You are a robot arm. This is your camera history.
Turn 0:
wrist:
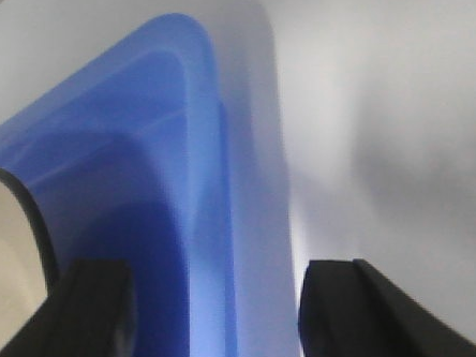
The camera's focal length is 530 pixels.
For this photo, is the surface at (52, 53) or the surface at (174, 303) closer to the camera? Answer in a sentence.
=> Checking the surface at (52, 53) against the surface at (174, 303), the one with less depth is the surface at (174, 303).
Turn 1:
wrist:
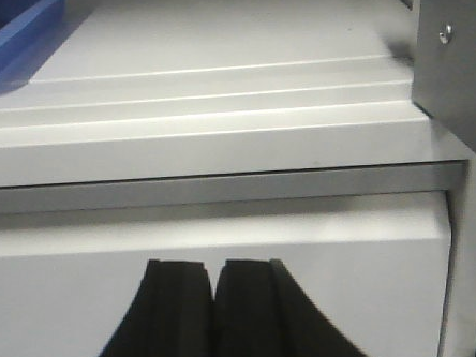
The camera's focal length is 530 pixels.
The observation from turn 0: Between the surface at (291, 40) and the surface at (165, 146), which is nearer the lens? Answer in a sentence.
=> Between the surface at (165, 146) and the surface at (291, 40), the one that comes first in depth is the surface at (291, 40).
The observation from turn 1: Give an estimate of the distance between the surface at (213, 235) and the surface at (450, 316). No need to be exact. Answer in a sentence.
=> Going straight from the surface at (213, 235) to the surface at (450, 316) covers 5 inches.
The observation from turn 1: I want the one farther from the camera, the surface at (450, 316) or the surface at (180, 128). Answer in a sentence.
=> Between the surface at (450, 316) and the surface at (180, 128), the greater distance from the camera belongs to the surface at (450, 316).
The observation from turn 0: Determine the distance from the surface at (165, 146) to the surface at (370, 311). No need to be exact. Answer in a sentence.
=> In the real scene, the surface at (165, 146) and the surface at (370, 311) are separated by 6 inches, point to point.
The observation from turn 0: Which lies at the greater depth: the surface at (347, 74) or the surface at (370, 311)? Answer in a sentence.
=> Between the surface at (347, 74) and the surface at (370, 311), the object deeper in the scene is the surface at (347, 74).
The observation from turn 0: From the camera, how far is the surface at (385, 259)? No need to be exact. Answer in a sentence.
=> Relative to the camera, the surface at (385, 259) sits at a depth of 6 inches.
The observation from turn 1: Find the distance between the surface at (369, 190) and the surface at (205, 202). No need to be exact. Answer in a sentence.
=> Taking depth into account, the surface at (369, 190) and the surface at (205, 202) are 3 inches apart.
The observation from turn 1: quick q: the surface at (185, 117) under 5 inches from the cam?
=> Nope
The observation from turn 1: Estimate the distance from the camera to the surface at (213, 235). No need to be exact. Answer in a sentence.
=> The surface at (213, 235) lies at roughly 11 inches from the camera.
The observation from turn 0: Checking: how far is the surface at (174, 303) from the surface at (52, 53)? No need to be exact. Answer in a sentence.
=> The Euclidean distance from the surface at (174, 303) to the surface at (52, 53) measures 9 inches.
